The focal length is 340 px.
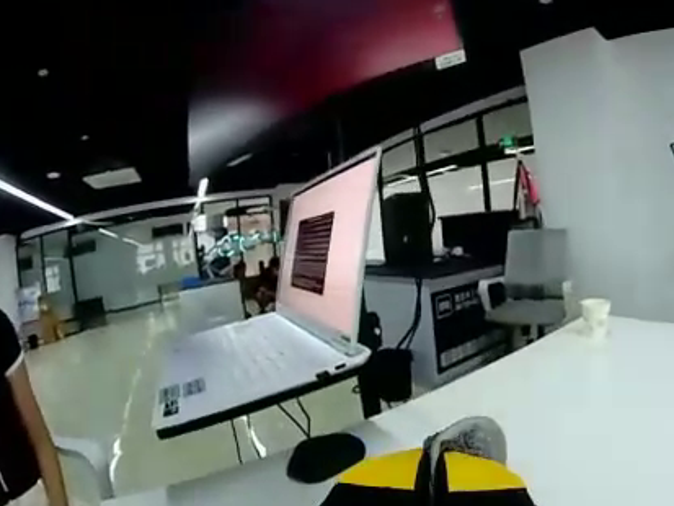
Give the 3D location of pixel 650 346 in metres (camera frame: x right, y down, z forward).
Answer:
(0.633, 0.181, 0.469)

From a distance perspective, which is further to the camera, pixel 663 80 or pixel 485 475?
pixel 663 80

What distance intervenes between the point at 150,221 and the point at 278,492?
6.479 meters

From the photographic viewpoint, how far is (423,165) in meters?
4.416

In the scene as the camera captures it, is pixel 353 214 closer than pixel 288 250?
Yes

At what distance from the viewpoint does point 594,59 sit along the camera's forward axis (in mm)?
1743

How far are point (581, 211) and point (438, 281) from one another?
48.75 inches

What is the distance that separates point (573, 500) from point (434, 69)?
17.25 inches

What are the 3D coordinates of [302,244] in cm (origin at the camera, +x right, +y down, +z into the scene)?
(-5.9, -1.6, 58.6)

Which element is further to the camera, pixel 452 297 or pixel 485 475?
pixel 452 297

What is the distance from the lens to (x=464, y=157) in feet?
12.528

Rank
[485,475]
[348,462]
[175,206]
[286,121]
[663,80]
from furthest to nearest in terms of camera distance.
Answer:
1. [175,206]
2. [663,80]
3. [286,121]
4. [348,462]
5. [485,475]

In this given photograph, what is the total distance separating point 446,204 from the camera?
4135mm

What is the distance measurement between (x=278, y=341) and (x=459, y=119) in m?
4.037

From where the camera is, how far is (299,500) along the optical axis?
11.86 inches

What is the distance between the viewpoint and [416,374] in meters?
2.134

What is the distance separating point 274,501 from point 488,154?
3897 mm

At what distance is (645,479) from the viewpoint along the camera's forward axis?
18.0 cm

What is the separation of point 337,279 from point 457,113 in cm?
401.9

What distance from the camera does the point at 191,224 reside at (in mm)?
6029

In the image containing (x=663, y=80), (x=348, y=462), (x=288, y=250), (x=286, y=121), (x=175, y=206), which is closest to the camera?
(x=348, y=462)

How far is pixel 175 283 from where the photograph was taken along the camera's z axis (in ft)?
18.888

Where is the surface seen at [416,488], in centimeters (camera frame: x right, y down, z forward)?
(1.8, 6.1, 7.3)
